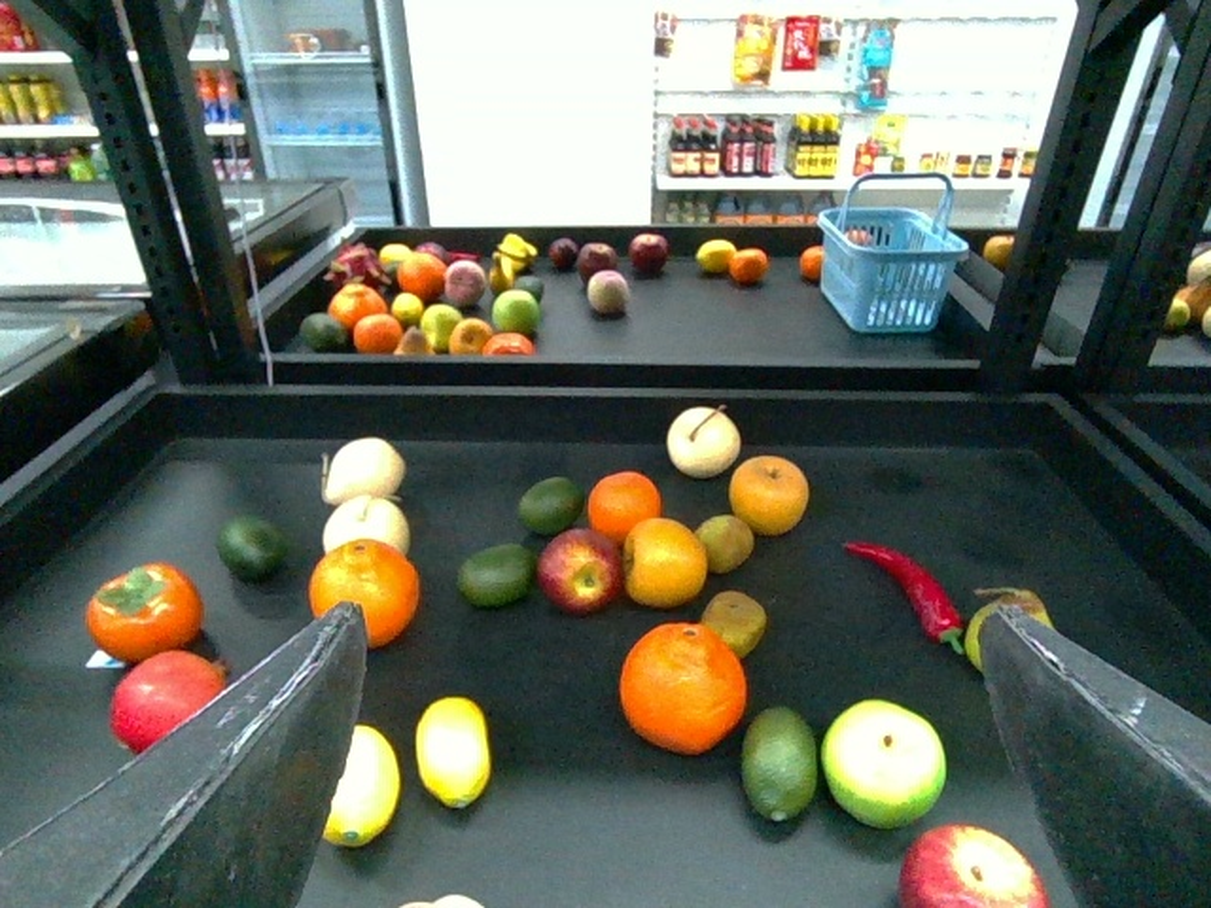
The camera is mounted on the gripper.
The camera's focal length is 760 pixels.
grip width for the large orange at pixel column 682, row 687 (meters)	0.097
